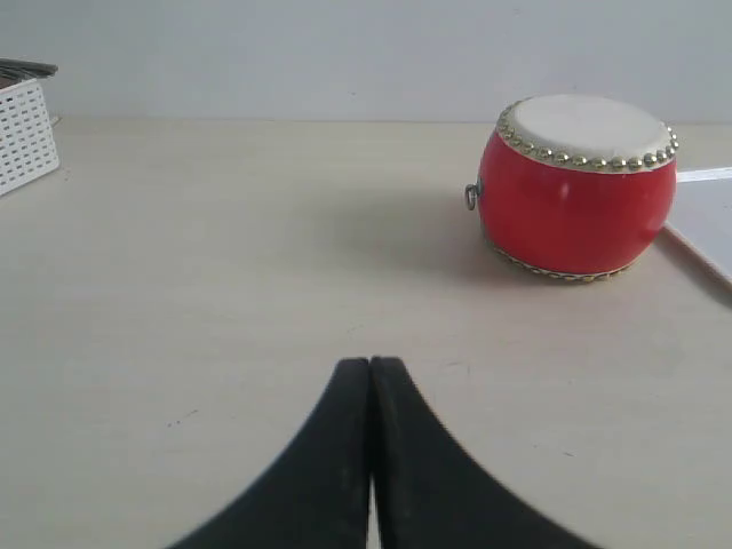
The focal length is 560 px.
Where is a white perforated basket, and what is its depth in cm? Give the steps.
Pixel: (24, 132)
Endpoints: (29, 80), (29, 181)
Size in pixels = 181 − 80 = 101 px
True size ≈ 9.3 cm
Distance = focal length × true size / size in pixels = 560 × 9.3 / 101 = 51.6 cm
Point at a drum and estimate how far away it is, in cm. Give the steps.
Pixel: (574, 188)
Endpoints: (486, 144), (664, 224)
Size in pixels = √((664 − 486)² + (224 − 144)²) = 195 px
True size ≈ 13.5 cm
Distance = focal length × true size / size in pixels = 560 × 13.5 / 195 = 38.8 cm
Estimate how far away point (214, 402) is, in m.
0.331
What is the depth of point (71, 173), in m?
0.559
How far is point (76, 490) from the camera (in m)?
0.287
